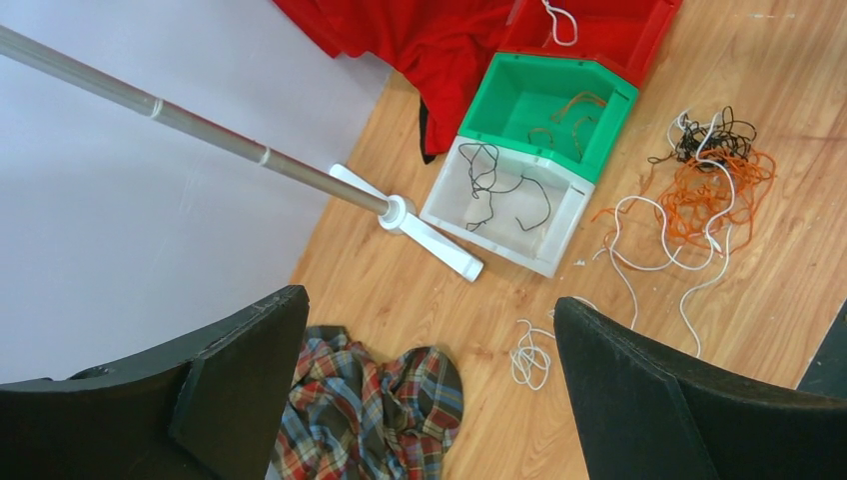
Moving sideways at a steady speed, the white bin at x=559, y=184 would exit the picture slowest by heading which way, right or left? left
Would tapping the white bin at x=559, y=184 from the right move it closer to the middle of the image? yes
